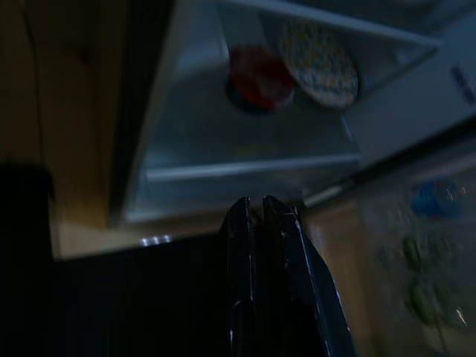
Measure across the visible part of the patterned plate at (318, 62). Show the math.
True span: about 18.8 cm
Edge pixels: (284, 23), (353, 103)
Apparent span = sqrt((353 - 284)^2 + (103 - 23)^2) = 106 px
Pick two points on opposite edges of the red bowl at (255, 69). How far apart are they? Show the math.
True span: about 11.9 cm
Edge pixels: (242, 46), (278, 108)
Apparent span = sqrt((278 - 242)^2 + (108 - 46)^2) = 72 px
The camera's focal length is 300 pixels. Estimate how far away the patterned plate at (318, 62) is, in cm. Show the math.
Depth = focal length * true span / apparent span = 300 * 18.8 / 106 = 53.2 cm
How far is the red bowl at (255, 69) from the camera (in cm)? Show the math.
Depth = focal length * true span / apparent span = 300 * 11.9 / 72 = 49.6 cm
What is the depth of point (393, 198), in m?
0.464
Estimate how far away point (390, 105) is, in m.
0.547
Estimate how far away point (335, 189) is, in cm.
70.8
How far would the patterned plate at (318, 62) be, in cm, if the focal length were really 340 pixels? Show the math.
Depth = focal length * true span / apparent span = 340 * 18.8 / 106 = 60.3 cm
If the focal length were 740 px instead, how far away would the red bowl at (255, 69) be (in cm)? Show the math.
Depth = focal length * true span / apparent span = 740 * 11.9 / 72 = 122.3 cm
